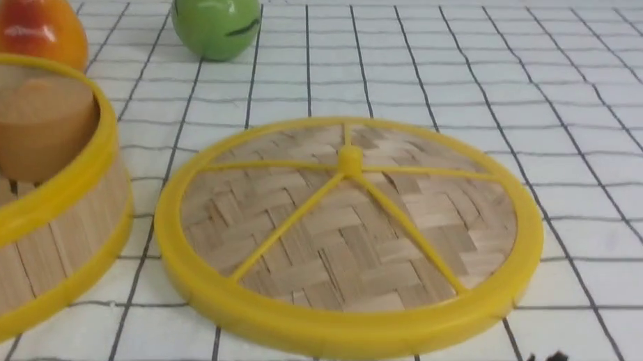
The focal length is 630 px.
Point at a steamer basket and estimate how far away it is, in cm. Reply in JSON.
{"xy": [350, 230], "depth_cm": 32.5}
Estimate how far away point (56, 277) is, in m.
0.313
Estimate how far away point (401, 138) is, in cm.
41.7
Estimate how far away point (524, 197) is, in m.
0.371
